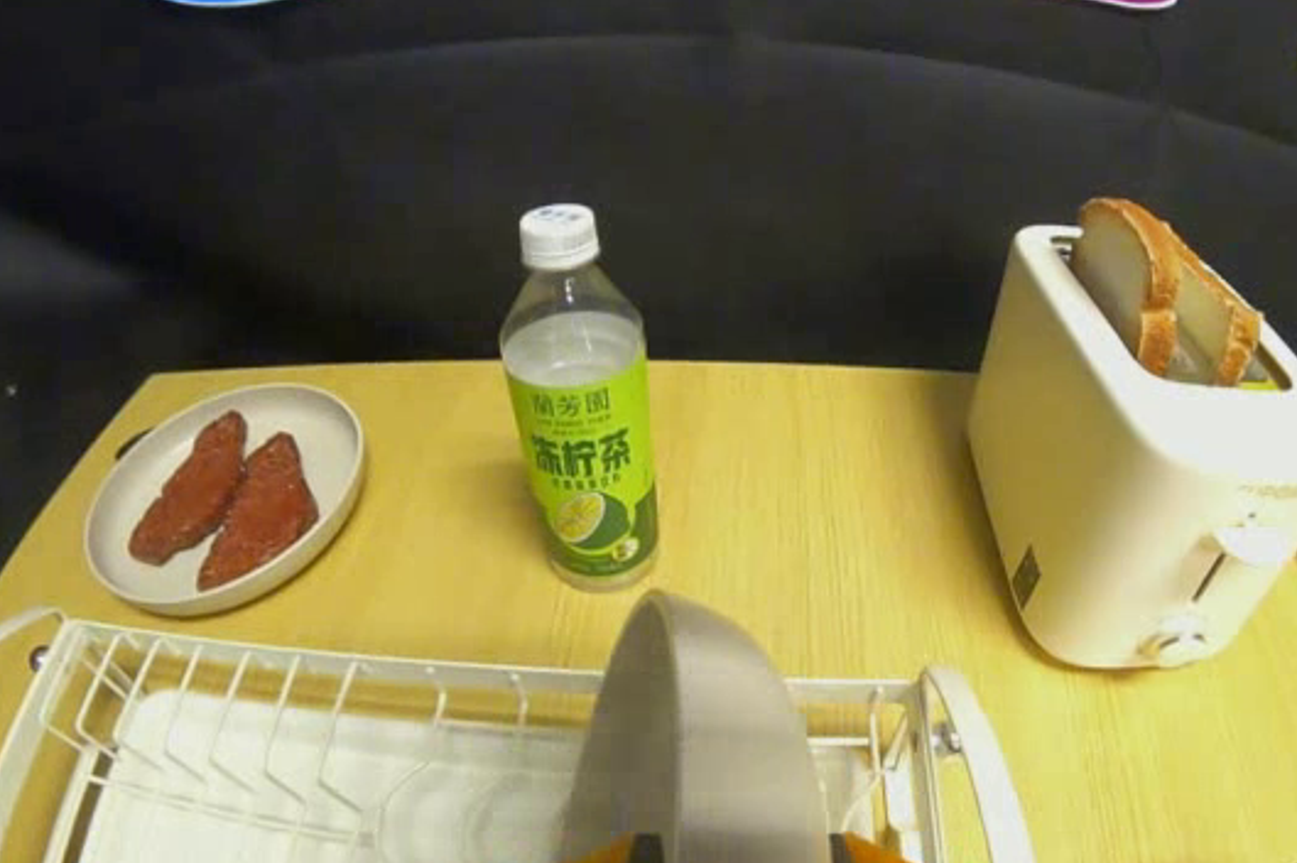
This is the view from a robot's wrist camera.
Q1. Of the wooden table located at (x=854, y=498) and the green-labelled bottle, which lies nearer to the camera?
A1. the green-labelled bottle

Q2. Is the green-labelled bottle's width under 10 centimeters? Answer yes or no.
A2. Yes.

